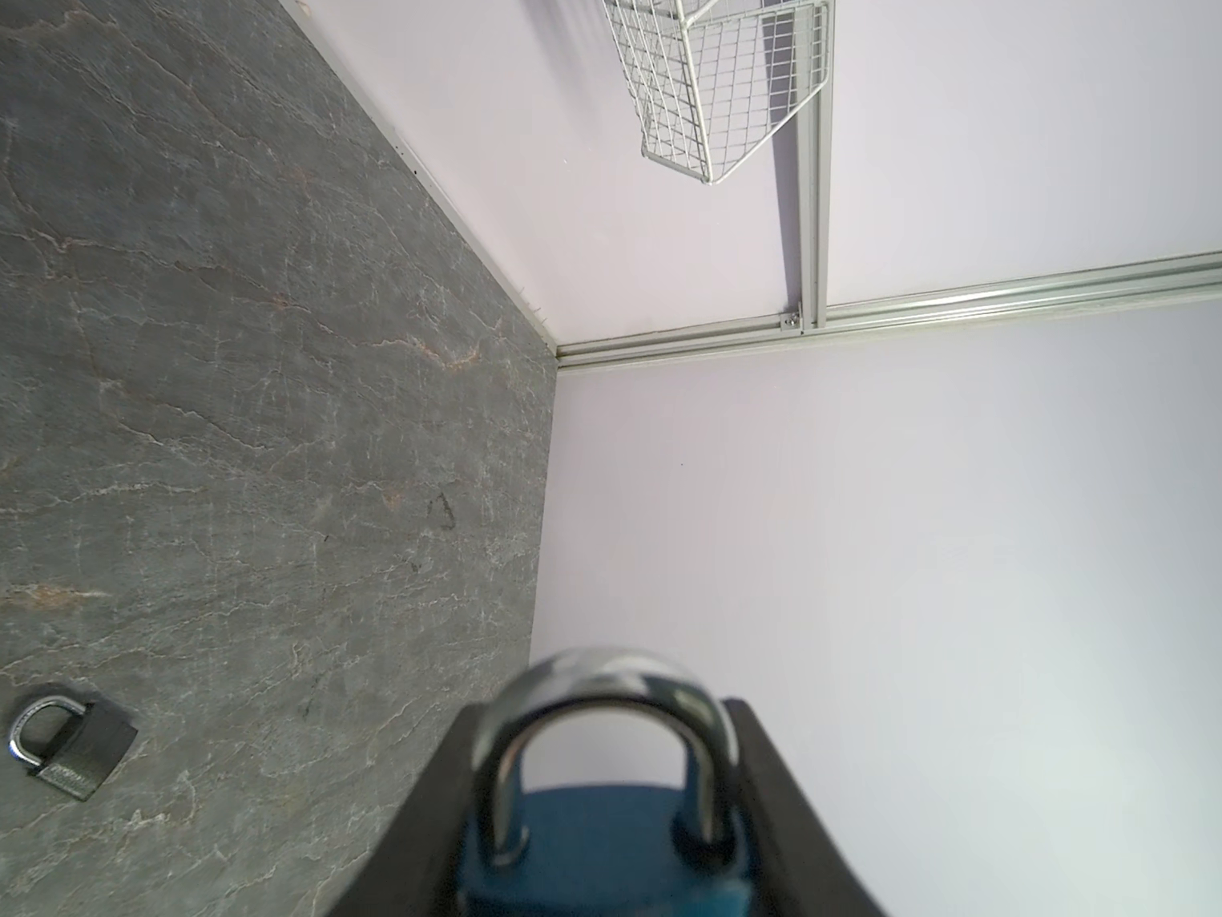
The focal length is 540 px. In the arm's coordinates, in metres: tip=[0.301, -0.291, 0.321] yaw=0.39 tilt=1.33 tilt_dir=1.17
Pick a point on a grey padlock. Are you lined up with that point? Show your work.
Grey padlock: pixel (94, 738)
Where the gripper would land if lowered vertically: left of the image
Gap right in the image ≈ 0.102 m
Gap up in the image ≈ -0.038 m
Image right, in the arm's axes = (cos(yaw), sin(yaw)) = (cos(0.39), sin(0.39)) = (0.925, 0.380)
Image up, in the arm's axes = (-sin(yaw), cos(yaw)) = (-0.380, 0.925)
Move = gap right × image right + gap up × image up = 0.102 × (0.925, 0.380) + (-0.038) × (-0.380, 0.925) = (0.109, 0.004) m
Target = tip + move = (0.301, -0.291) + (0.109, 0.004) = (0.410, -0.287) m
Distance to move = √(0.109² + 0.004²) = 0.109 m
Lined up (within 0.02 m)? 0.109 ≥ 0.02, so no
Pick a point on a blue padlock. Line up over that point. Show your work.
Blue padlock: pixel (607, 851)
Where the gripper would land if lowered vertically: left of the image
Gap right in the image ≈ -0.015 m, ignoring height (the point only appears right of the landing spot because of the viewpoint)
Gap up in the image ≈ -0.009 m
Image right, in the arm's axes = (cos(yaw), sin(yaw)) = (cos(0.39), sin(0.39)) = (0.925, 0.380)
Image up, in the arm's axes = (-sin(yaw), cos(yaw)) = (-0.380, 0.925)
Move = gap right × image right + gap up × image up = -0.015 × (0.925, 0.380) + (-0.009) × (-0.380, 0.925) = (-0.010, -0.014) m
Target = tip + move = (0.301, -0.291) + (-0.010, -0.014) = (0.291, -0.305) m
Distance to move = √((-0.010)² + (-0.014)²) = 0.017 m
Already lined up (within 0.02 m)? 0.017 < 0.02, so yes
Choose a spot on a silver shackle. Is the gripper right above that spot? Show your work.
Silver shackle: pixel (607, 678)
Where the gripper would land if lowered vertically: left of the image
Gap right in the image ≈ -0.025 m, ignoring height (the point only appears right of the landing spot because of the viewpoint)
Gap up in the image ≈ 0.012 m
Image right, in the arm's axes = (cos(yaw), sin(yaw)) = (cos(0.39), sin(0.39)) = (0.925, 0.380)
Image up, in the arm's axes = (-sin(yaw), cos(yaw)) = (-0.380, 0.925)
Move = gap right × image right + gap up × image up = -0.025 × (0.925, 0.380) + 0.012 × (-0.380, 0.925) = (-0.028, 0.002) m
Target = tip + move = (0.301, -0.291) + (-0.028, 0.002) = (0.273, -0.289) m
Distance to move = √((-0.028)² + 0.002²) = 0.028 m
Lined up (within 0.02 m)? 0.028 ≥ 0.02, so no
